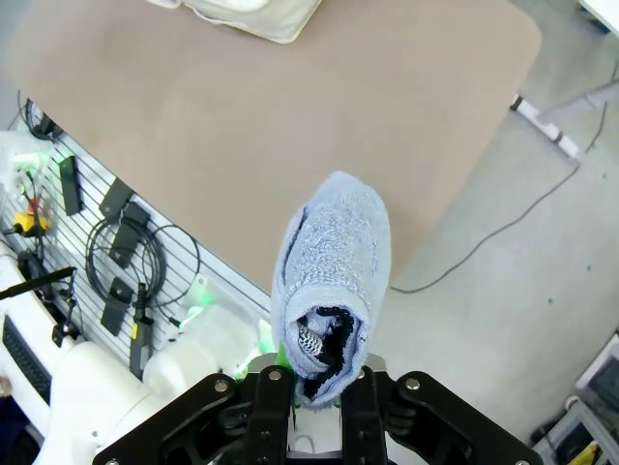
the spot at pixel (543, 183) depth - 48 inches
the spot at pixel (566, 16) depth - 42 inches
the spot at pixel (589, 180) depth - 46 inches
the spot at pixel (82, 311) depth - 32 inches
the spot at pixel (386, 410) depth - 4 inches
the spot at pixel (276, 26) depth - 16 inches
